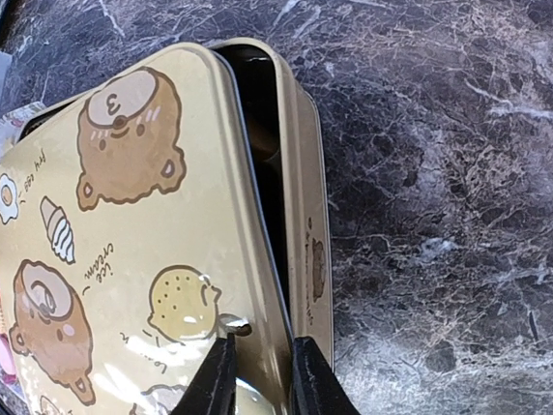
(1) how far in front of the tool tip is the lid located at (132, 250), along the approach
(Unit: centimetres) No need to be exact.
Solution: 3
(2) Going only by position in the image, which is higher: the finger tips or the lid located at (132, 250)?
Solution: the lid located at (132, 250)
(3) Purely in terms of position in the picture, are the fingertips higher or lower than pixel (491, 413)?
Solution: higher
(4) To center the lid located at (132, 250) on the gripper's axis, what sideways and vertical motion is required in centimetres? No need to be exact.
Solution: 5 left, then 2 up
